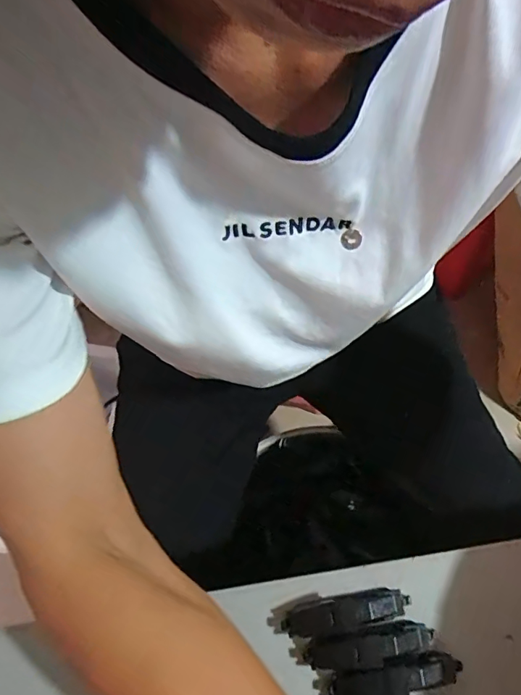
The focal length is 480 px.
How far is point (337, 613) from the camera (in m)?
0.301
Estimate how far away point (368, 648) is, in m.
0.290
